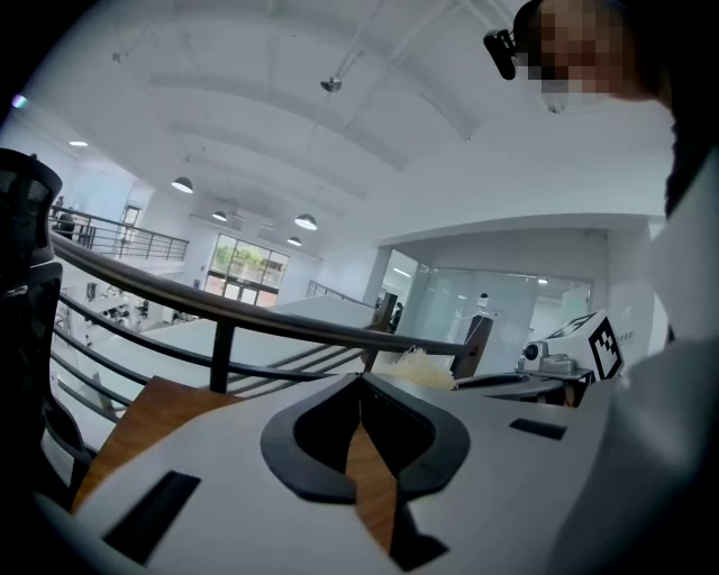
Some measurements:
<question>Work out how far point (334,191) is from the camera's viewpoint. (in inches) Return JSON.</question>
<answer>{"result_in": 157.8}</answer>
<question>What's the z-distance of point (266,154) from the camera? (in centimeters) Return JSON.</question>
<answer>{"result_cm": 305.3}</answer>
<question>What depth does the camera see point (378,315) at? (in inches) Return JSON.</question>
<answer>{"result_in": 99.4}</answer>
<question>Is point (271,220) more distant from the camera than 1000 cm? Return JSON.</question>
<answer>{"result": false}</answer>
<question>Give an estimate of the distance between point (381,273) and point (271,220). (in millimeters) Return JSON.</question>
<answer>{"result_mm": 4867}</answer>
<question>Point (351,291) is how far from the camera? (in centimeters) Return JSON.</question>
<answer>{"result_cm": 398.6}</answer>
